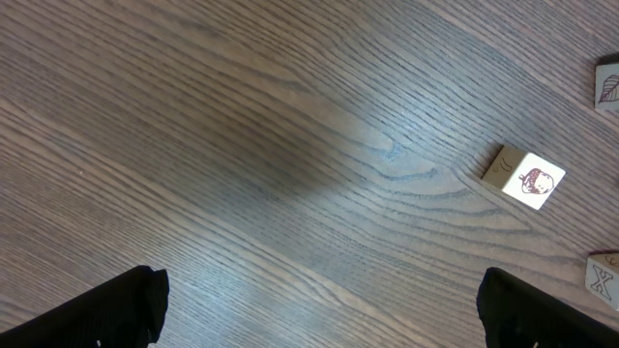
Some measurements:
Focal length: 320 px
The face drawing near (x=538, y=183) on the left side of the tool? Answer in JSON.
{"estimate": false}

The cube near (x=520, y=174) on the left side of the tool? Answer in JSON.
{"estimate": false}

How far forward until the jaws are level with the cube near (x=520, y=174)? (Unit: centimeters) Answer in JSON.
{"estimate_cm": 11.5}

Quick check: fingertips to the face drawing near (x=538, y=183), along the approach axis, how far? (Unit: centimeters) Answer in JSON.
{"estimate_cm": 11.2}

